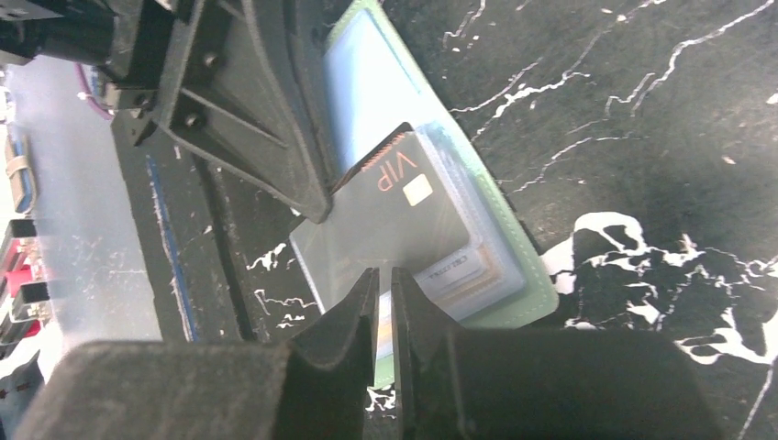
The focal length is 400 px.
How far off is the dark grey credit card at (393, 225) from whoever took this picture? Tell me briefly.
Roughly 6.4 inches.
